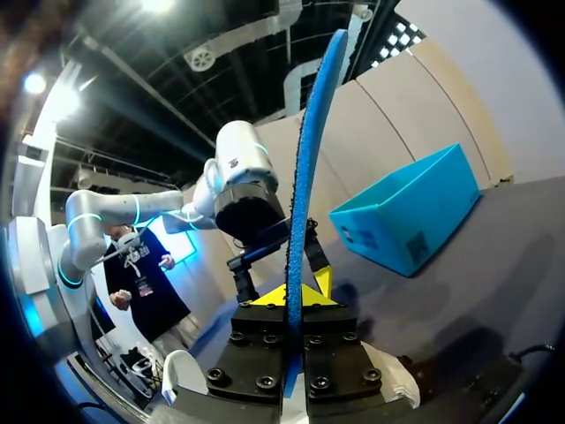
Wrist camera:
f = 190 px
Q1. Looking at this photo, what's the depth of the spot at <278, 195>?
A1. 1627 mm

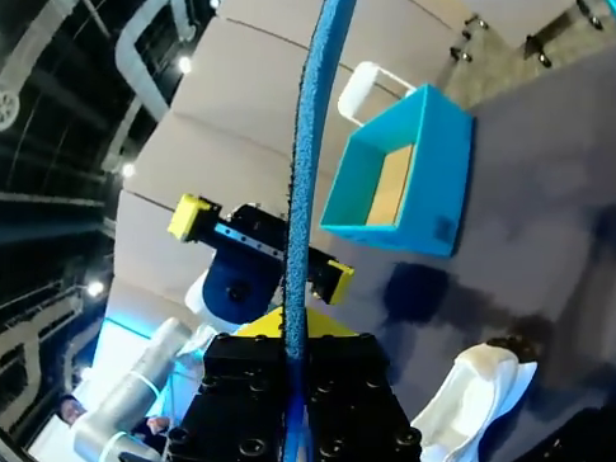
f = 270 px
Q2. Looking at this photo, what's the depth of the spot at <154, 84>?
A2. 4218 mm

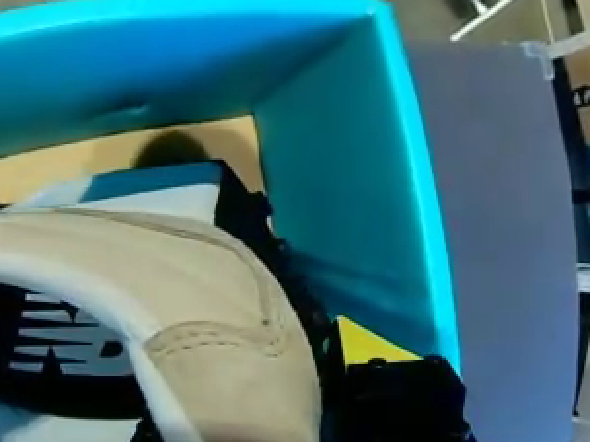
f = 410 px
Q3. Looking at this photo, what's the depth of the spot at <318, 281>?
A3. 194 mm

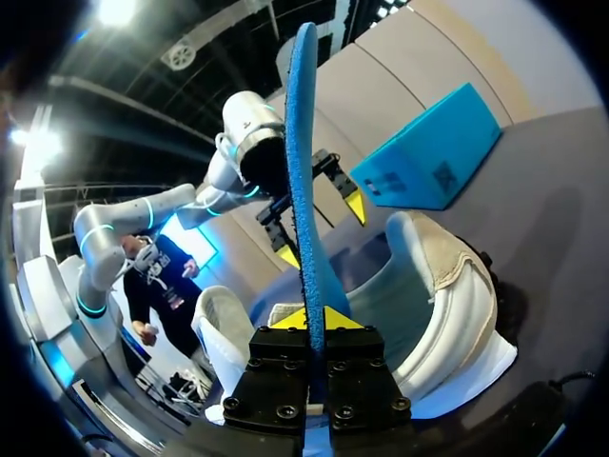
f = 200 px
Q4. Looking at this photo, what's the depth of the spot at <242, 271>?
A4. 1990 mm

